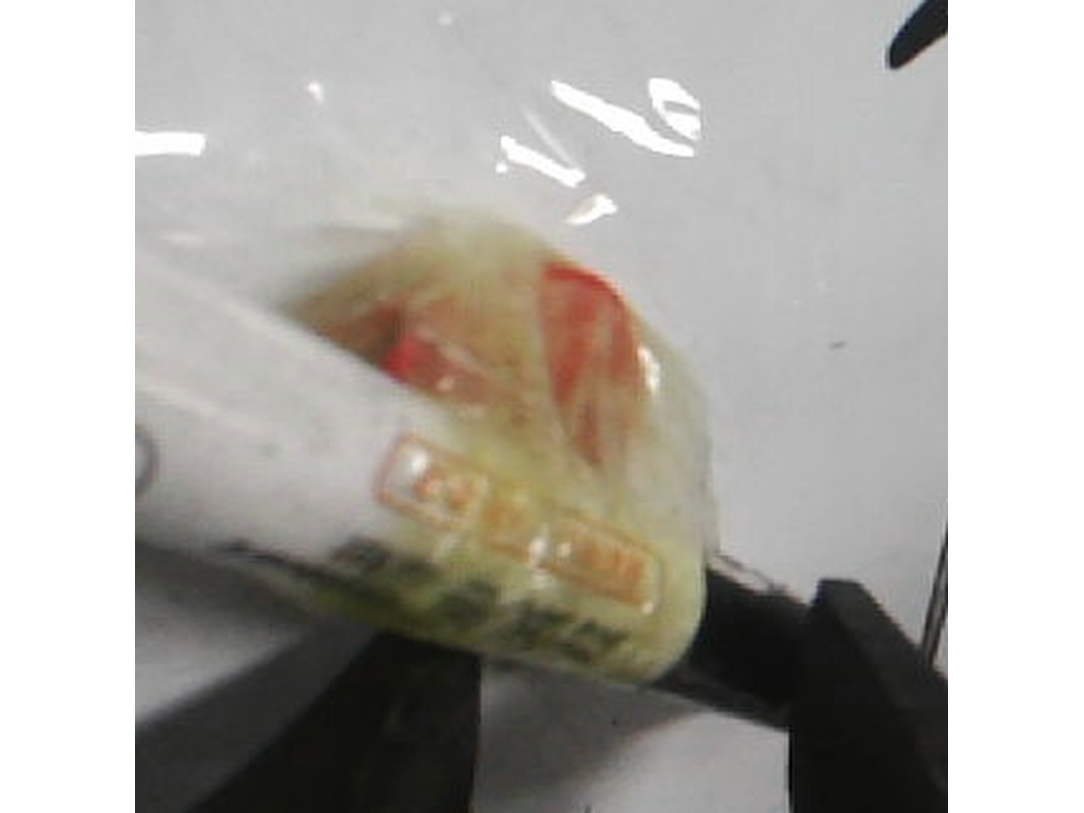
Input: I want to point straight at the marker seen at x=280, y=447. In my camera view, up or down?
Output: Up, in the camera frame.
